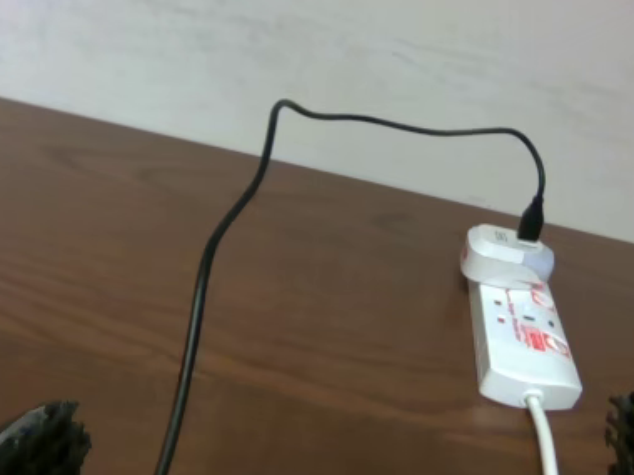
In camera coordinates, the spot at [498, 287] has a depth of 0.42 m.
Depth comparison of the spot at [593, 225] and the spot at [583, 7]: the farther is the spot at [593, 225].
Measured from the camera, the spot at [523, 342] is 0.36 m away.
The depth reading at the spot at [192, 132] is 0.63 m.
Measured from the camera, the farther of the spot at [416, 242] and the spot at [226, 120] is the spot at [226, 120].
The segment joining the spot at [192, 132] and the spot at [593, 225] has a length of 0.47 m.
